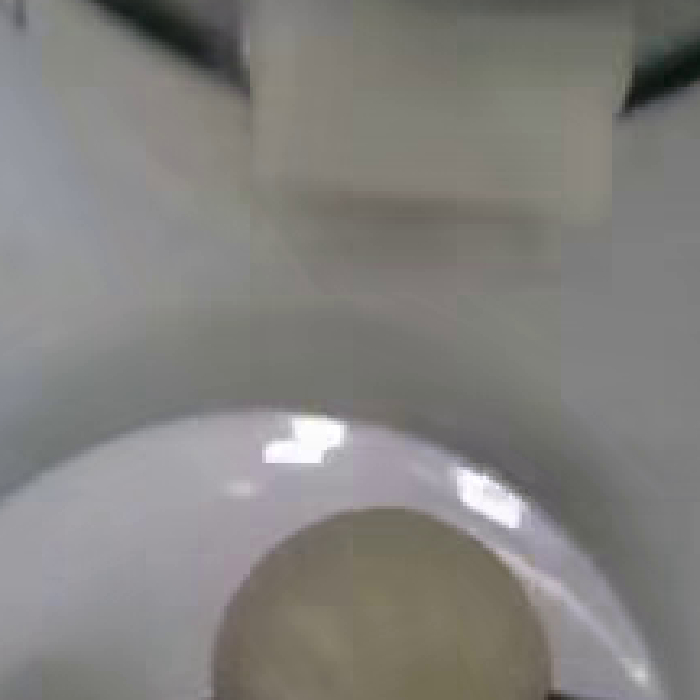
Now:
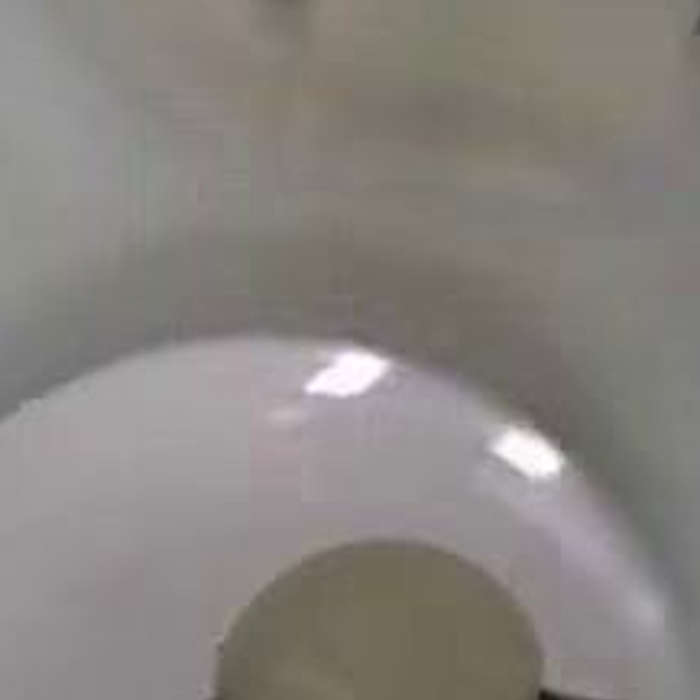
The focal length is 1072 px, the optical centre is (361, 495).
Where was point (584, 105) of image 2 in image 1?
[506, 193]
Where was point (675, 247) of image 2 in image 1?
[646, 310]
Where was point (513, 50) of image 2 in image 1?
[436, 147]
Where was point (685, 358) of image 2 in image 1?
[661, 415]
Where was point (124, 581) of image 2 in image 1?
[120, 651]
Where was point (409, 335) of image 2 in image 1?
[379, 404]
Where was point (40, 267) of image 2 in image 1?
[35, 354]
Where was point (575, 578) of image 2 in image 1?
[559, 634]
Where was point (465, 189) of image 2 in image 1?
[438, 264]
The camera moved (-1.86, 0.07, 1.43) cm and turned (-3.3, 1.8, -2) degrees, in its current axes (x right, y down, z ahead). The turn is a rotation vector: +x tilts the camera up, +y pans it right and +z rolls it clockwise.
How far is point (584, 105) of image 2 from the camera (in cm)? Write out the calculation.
Match in image 1: (506, 193)
Lens distortion: small
Corrected for the turn = (506, 193) rotated by (3.3, -1.8, 2) degrees = (486, 131)
Parallax in x = 486 - 584 = -98 px
Pixels from centre = 486 - 361 = 125 px
Depth = (focal length × move right - pixels from centre × move ahead) / parallax = (1072 × (-1.86) - 125 × 1.43) / (-98) = (-1993.92 - 178.75) / (-98) = -2172.67 / (-98) = 22.2 cm
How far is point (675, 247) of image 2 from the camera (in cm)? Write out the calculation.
Match in image 1: (646, 310)
Lens distortion: small
Corrected for the turn = (646, 310) rotated by (3.3, -1.8, 2) degrees = (621, 257)
Parallax in x = 621 - 675 = -54 px
Pixels from centre = 621 - 361 = 260 px
Depth = (focal length × move right - pixels from centre × move ahead) / parallax = (1072 × (-1.86) - 260 × 1.43) / (-54) = (-1993.92 - 371.8) / (-54) = -2365.72 / (-54) = 43.8 cm
